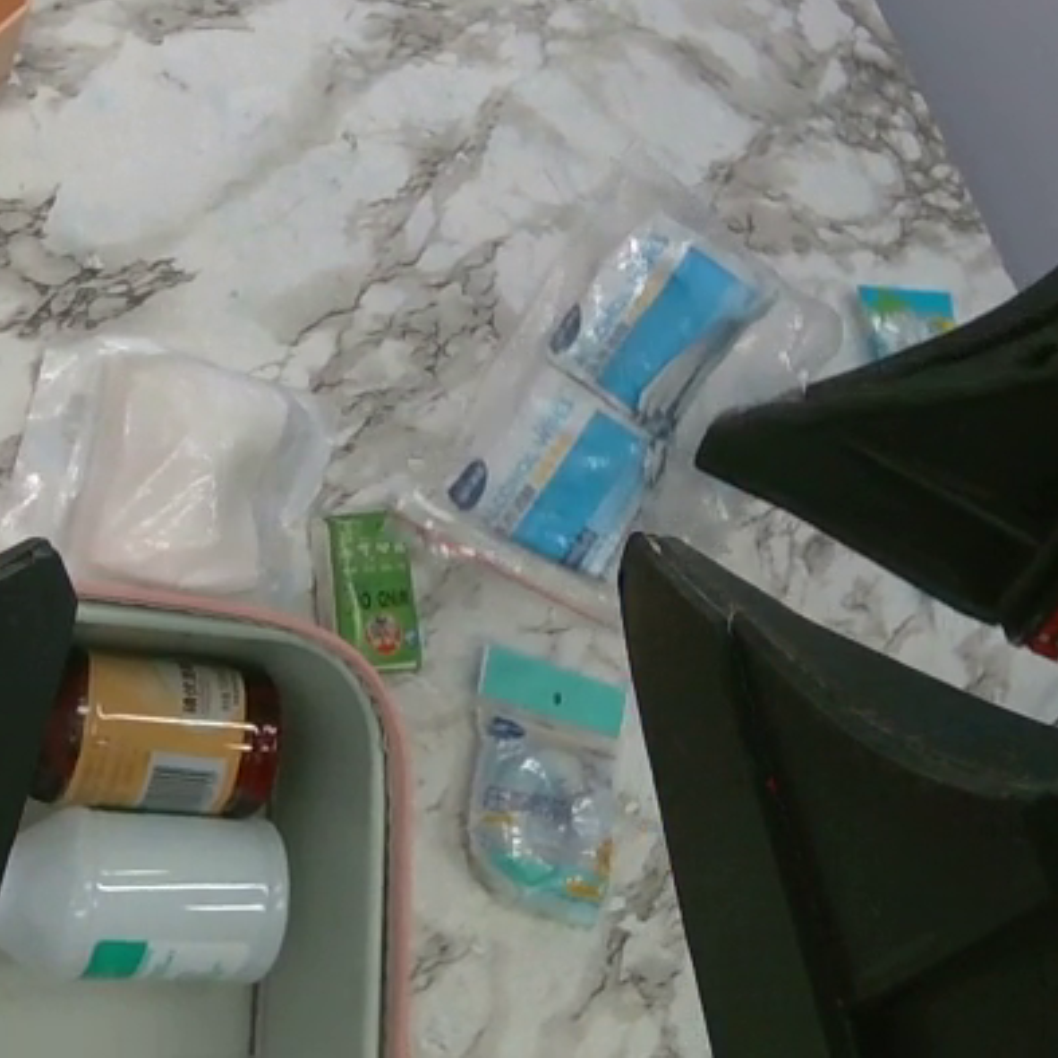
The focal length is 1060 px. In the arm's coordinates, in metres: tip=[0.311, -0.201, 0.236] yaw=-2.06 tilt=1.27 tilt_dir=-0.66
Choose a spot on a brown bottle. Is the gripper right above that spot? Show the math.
Brown bottle: pixel (149, 734)
Spot straight below the gripper: (30, 696)
Gap right in the picture: about 0.025 m
Gap up in the picture: about -0.014 m
Picture right, in the arm's axes = (cos(yaw), sin(yaw)) = (cos(-2.06), sin(-2.06)) = (-0.470, -0.883)
Picture up, in the arm's axes = (-sin(yaw), cos(yaw)) = (0.883, -0.470)
Move = gap right * picture right + gap up * picture up = 0.025 * (-0.470, -0.883) + (-0.014) * (0.883, -0.470) = (-0.024, -0.015) m
Goal = tip + move = (0.311, -0.201) + (-0.024, -0.015) = (0.287, -0.216) m
Length of the move = sqrt((-0.024)^2 + (-0.015)^2) = 0.028 m
Lined up (within 0.02 m)? 0.028 >= 0.02, so no
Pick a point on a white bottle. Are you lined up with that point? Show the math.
White bottle: pixel (111, 895)
Spot straight below the gripper: (30, 696)
Gap right in the picture: about 0.017 m
Gap up in the picture: about -0.055 m
Picture right, in the arm's axes = (cos(yaw), sin(yaw)) = (cos(-2.06), sin(-2.06)) = (-0.470, -0.883)
Picture up, in the arm's axes = (-sin(yaw), cos(yaw)) = (0.883, -0.470)
Move = gap right * picture right + gap up * picture up = 0.017 * (-0.470, -0.883) + (-0.055) * (0.883, -0.470) = (-0.057, 0.011) m
Goal = tip + move = (0.311, -0.201) + (-0.057, 0.011) = (0.254, -0.190) m
Length of the move = sqrt((-0.057)^2 + 0.011^2) = 0.058 m
Lined up (within 0.02 m)? 0.058 >= 0.02, so no
